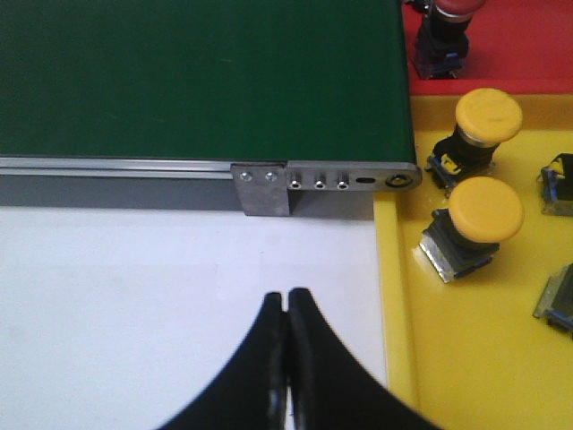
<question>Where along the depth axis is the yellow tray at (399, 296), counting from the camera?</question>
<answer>27.0 cm</answer>
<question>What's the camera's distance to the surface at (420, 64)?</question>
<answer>36.4 cm</answer>
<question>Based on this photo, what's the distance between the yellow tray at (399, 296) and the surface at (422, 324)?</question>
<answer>3.2 cm</answer>
